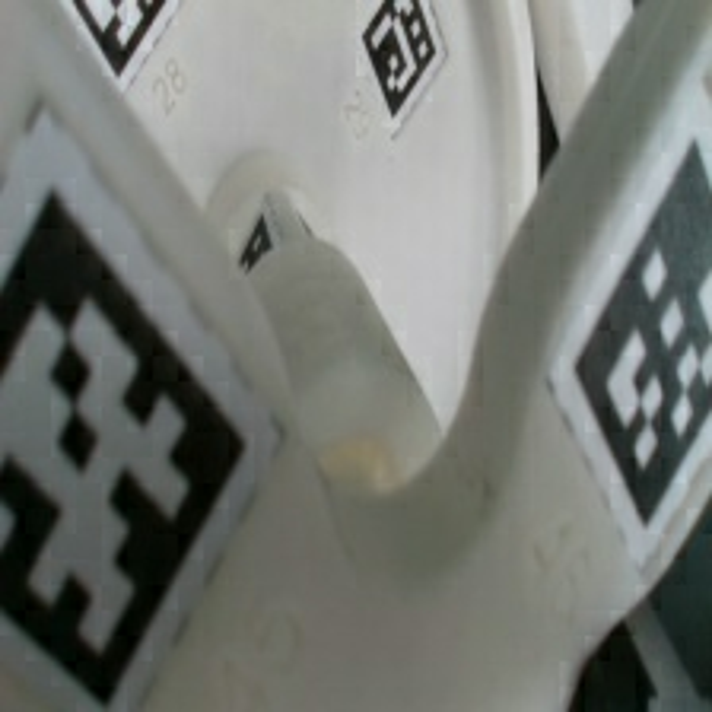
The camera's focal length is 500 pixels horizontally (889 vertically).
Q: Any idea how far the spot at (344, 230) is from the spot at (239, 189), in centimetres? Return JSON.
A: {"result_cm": 3.7}
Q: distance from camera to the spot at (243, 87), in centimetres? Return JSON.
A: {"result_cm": 15.3}
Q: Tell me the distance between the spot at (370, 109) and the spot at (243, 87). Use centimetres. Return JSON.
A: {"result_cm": 4.2}
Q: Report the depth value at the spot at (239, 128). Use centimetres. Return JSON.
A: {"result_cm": 15.5}
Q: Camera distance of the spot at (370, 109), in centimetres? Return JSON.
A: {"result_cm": 16.8}
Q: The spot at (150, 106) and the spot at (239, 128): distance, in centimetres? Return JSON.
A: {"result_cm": 2.5}
